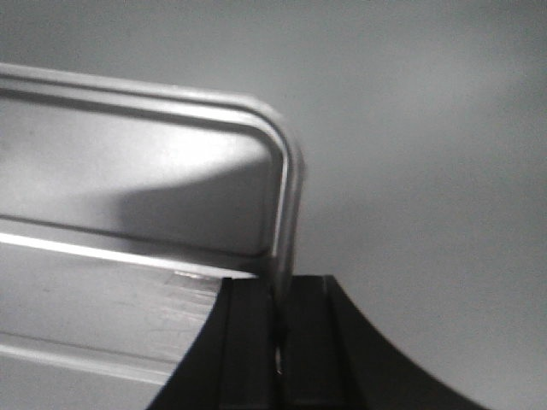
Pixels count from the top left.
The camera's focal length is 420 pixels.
- how far between the tray at pixel (x=138, y=196) and pixel (x=29, y=70)
Answer in cm. No need to be exact. Just the number.
= 5
- Find the distance between the tray at pixel (x=138, y=196) and the camera. Answer in cm. No need to be exact. Just the number.
= 13
- Need depth of pixel (x=308, y=390) from the camera. Answer in cm. No need to be exact. Just the number.
= 8
- How far does pixel (x=13, y=111) lie from the point of view of this shot? Answer in cm. No need to be exact. Just the number.
= 13
- I wonder if pixel (x=296, y=379) is further away from the camera than pixel (x=138, y=190).
= no
- What is the direct line distance between pixel (x=138, y=190) and pixel (x=97, y=392)? Answer in cm. No need to be exact. Just the number.
= 14
